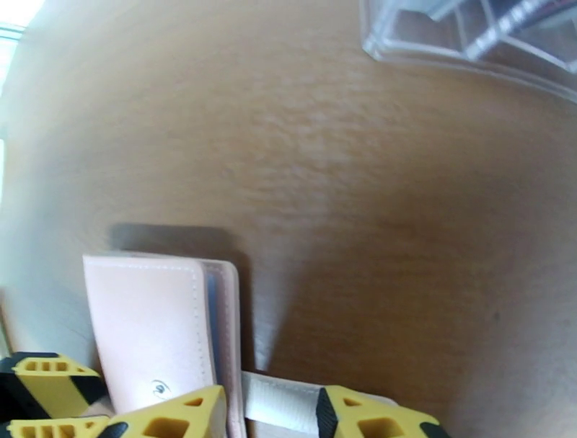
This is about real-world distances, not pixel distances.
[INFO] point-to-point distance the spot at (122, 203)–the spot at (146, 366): 0.074 meters
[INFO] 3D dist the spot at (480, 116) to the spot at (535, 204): 0.031 meters
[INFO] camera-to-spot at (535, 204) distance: 0.065 meters
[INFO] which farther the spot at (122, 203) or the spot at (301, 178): The spot at (122, 203)
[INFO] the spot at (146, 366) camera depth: 0.109 meters
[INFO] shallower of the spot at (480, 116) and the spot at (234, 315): The spot at (480, 116)
